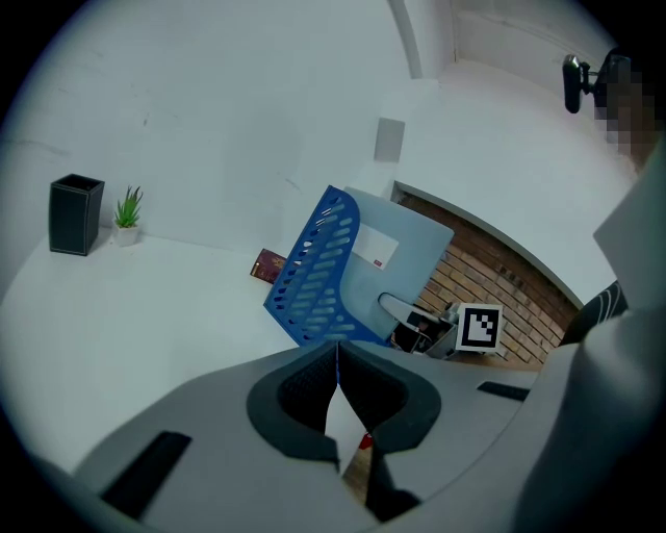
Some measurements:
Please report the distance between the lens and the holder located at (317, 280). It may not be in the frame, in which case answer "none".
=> 279 millimeters.
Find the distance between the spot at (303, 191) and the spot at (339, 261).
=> 414 millimeters.
